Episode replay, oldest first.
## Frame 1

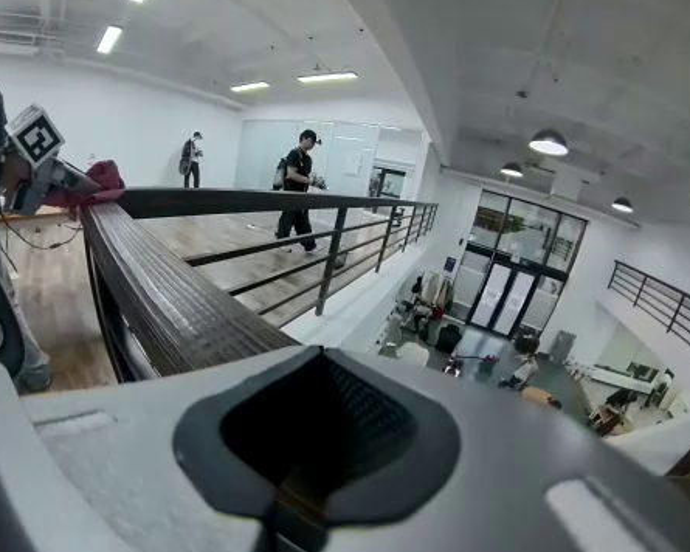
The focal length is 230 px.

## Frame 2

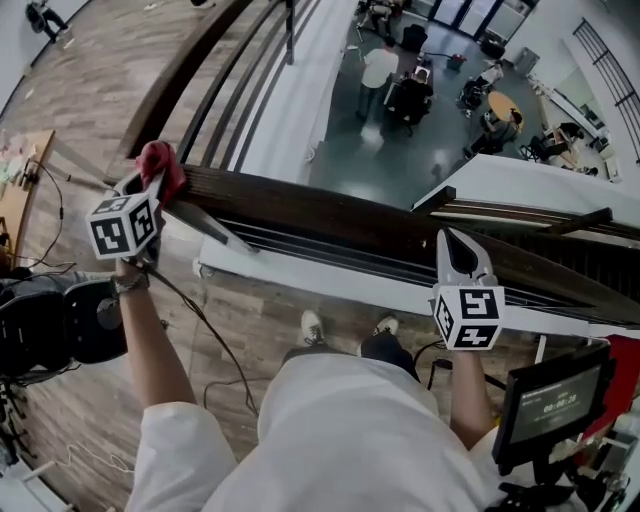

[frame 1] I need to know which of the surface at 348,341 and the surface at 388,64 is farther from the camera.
The surface at 388,64
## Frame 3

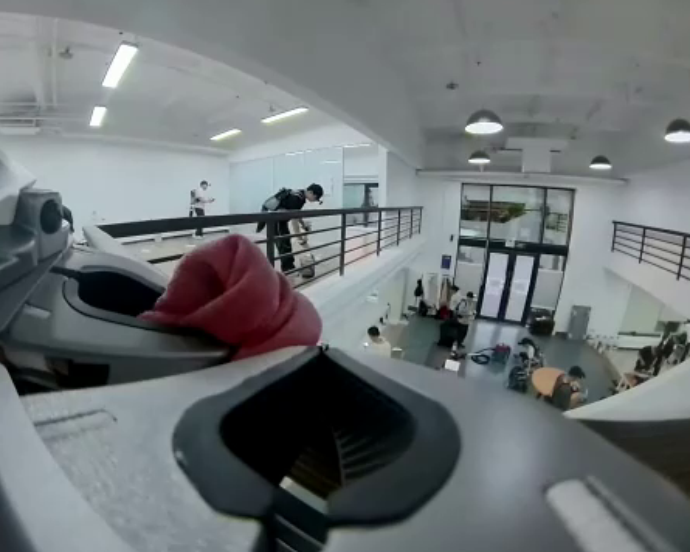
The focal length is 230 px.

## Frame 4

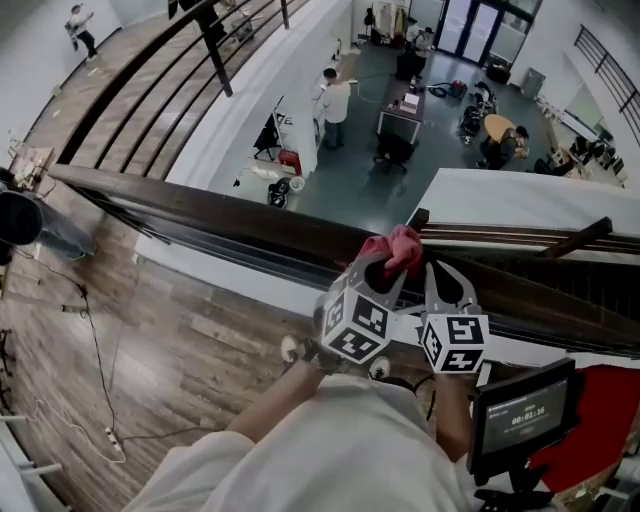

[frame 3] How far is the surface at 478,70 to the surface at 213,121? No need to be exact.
About 668 cm
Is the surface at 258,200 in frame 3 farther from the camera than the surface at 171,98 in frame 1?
Yep
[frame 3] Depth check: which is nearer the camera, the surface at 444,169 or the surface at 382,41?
The surface at 382,41
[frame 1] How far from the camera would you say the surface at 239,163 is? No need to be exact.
About 570 cm
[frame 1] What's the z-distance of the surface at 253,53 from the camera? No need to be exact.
About 336 cm
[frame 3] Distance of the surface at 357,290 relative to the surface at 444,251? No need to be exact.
About 509 cm
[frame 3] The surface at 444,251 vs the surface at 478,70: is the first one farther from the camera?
Yep
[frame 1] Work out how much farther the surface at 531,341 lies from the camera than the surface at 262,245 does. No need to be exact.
About 546 cm
